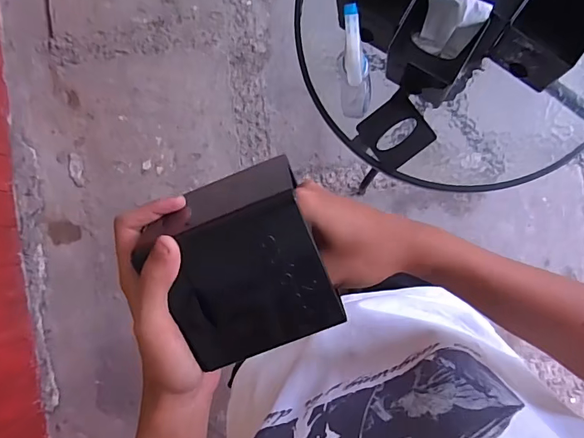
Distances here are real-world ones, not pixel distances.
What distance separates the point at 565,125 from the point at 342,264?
60.8cm

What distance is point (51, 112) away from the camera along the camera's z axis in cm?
163.4

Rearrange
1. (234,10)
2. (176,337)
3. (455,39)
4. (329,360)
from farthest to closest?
(234,10)
(455,39)
(329,360)
(176,337)

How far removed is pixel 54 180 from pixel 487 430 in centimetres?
168.6

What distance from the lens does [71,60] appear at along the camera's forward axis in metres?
1.622

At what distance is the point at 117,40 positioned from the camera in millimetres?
1608

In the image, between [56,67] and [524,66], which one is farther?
[56,67]

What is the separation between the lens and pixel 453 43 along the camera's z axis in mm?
669

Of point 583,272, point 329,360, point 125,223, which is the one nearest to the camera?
point 125,223

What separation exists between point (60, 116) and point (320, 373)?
1550 millimetres

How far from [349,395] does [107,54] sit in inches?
62.48

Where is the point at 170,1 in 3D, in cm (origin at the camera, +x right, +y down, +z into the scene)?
(-40.3, -72.6, 158.2)

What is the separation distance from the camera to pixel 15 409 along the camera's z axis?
4.900 feet

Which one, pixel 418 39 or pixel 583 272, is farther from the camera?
pixel 583 272

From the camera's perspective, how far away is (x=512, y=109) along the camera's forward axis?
0.734 meters

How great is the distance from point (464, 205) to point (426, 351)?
1.142m

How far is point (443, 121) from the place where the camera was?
0.744m

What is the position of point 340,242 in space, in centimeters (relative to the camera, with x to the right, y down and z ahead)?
(3.6, 1.8, 31.7)

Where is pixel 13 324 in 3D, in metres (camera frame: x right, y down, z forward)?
(-0.903, 0.351, 1.496)

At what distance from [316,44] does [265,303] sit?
2.025 feet

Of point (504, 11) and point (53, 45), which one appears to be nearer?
point (504, 11)

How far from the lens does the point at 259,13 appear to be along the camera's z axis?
5.052ft

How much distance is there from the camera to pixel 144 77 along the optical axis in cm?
159.9
